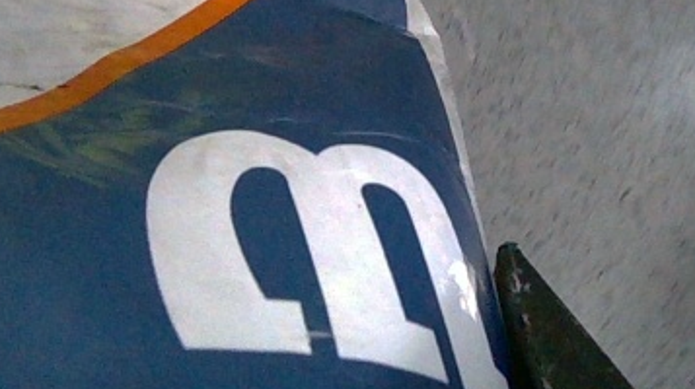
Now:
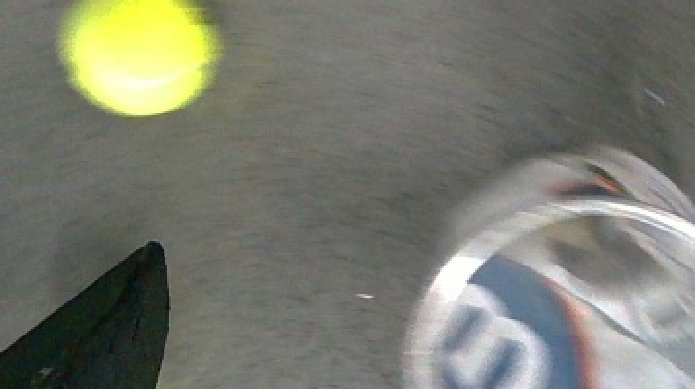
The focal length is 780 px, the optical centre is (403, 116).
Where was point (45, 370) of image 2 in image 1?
on the gripper
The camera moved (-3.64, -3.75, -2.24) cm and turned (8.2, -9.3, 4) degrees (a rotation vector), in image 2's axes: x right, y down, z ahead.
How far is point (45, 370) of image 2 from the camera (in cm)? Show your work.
In image 1: it moves with the camera, so can't triangulate
Depth ≈ 7.4 cm
